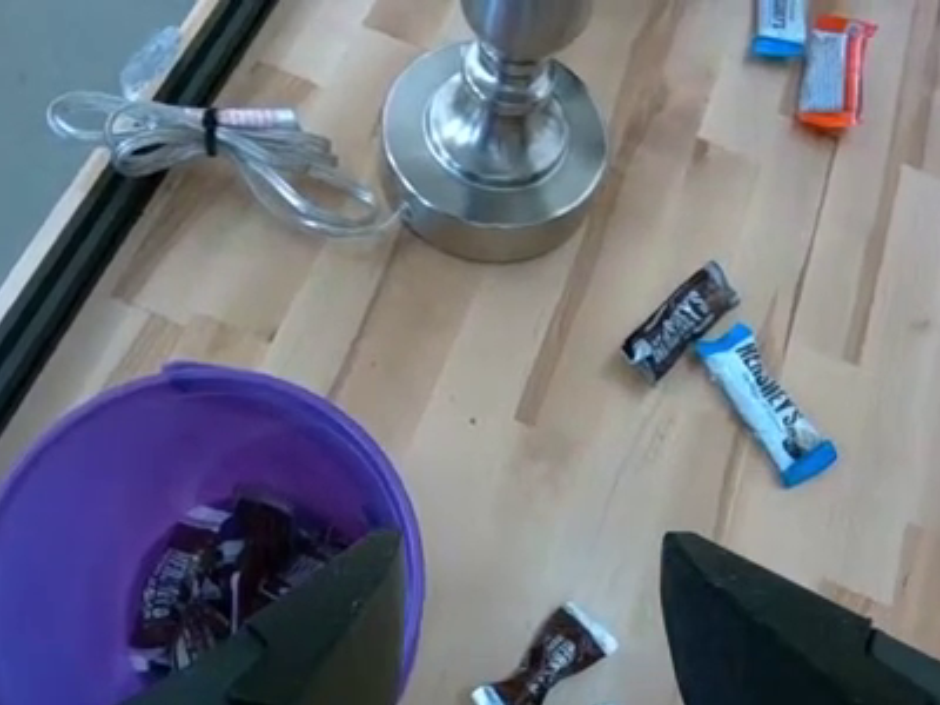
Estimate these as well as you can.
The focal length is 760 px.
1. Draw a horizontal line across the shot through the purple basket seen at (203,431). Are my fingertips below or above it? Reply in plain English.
The fingertips appear below the purple basket seen at (203,431) in the shot.
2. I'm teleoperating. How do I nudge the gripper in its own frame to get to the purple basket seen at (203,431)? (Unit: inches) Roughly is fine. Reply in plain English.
The TCP reaches the purple basket seen at (203,431) after a tool-frame translation of 5 in left, 2 in down and 7 in forward.
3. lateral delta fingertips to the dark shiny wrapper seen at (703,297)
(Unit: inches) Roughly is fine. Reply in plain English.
The left/right gap between the gripper fingers and the dark shiny wrapper seen at (703,297) measures 5 in right.
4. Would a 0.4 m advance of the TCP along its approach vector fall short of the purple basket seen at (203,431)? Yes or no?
No
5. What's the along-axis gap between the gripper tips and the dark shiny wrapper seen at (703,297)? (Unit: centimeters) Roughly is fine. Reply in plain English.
For the fingertips to be even with the dark shiny wrapper seen at (703,297), the arm must advance 32 cm.
